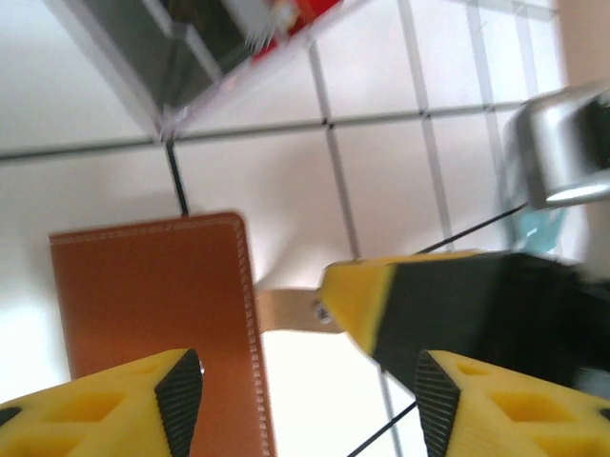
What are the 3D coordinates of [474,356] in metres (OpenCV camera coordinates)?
(0.056, 0.041, 0.123)

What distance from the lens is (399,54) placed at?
0.27 metres

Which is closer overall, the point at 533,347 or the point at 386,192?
the point at 533,347

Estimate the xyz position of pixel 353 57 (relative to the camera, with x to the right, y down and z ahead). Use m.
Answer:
(0.033, -0.114, 0.246)

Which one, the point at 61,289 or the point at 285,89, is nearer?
the point at 61,289

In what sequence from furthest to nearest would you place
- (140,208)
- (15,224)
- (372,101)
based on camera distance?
1. (372,101)
2. (140,208)
3. (15,224)

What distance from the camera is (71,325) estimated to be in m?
0.14

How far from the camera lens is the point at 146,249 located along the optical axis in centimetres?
13.6

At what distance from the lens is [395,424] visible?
0.25 m

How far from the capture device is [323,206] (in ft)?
0.74

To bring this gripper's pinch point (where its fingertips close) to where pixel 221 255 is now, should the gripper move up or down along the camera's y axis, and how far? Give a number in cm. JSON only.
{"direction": "up", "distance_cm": 2.5}

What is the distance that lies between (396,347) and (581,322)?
2.22 inches

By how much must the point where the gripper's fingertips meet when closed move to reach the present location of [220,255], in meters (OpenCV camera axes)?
(-0.031, -0.025, 0.041)

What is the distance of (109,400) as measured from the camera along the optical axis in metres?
0.07

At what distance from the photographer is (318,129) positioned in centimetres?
22.7

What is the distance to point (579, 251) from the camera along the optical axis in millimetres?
459

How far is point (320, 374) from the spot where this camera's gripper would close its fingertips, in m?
0.13

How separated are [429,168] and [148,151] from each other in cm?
20.6

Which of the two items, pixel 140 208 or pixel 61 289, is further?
pixel 140 208

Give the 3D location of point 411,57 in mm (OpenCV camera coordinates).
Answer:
(81, -131, 282)

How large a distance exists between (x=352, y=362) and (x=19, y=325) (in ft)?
0.56

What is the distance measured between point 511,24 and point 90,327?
453 millimetres

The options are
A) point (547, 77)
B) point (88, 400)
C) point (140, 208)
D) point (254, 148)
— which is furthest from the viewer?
point (547, 77)

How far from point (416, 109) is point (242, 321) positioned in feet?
0.72

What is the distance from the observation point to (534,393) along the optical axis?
2.71 inches

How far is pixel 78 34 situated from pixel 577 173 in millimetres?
197

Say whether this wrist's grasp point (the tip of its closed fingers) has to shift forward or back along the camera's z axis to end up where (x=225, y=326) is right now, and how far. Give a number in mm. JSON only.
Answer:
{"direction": "forward", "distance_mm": 42}
